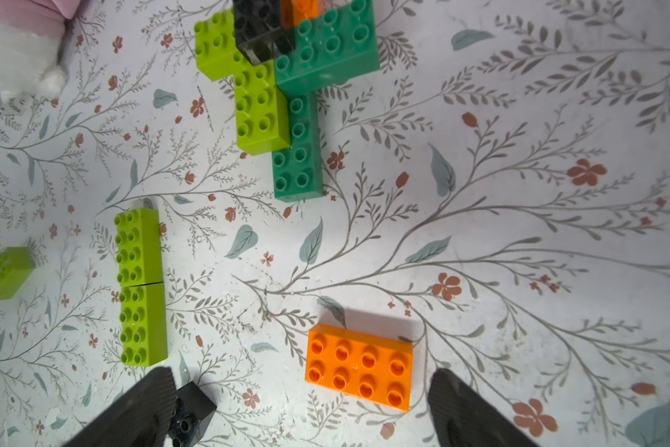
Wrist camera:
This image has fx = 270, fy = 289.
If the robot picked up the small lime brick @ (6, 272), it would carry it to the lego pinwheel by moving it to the right in the frame.
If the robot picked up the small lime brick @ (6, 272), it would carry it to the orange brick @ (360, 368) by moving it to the right in the frame.
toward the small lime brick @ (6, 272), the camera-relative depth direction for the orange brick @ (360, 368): farther
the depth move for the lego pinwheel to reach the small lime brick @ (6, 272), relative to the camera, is farther
